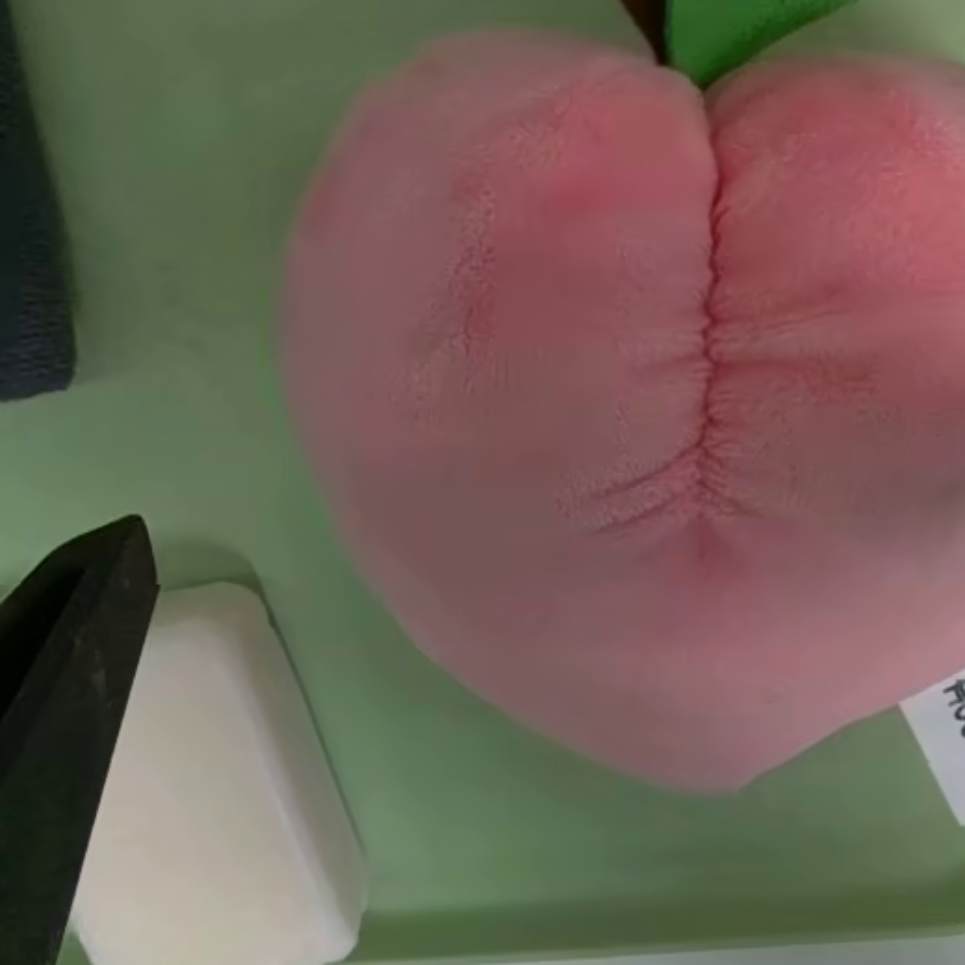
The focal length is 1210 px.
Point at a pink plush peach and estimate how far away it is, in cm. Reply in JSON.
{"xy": [722, 342], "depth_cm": 14.4}
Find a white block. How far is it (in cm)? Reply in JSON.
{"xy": [219, 899], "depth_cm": 24.9}
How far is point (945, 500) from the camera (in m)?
0.150
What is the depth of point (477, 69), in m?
0.152
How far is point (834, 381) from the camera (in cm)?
14.3
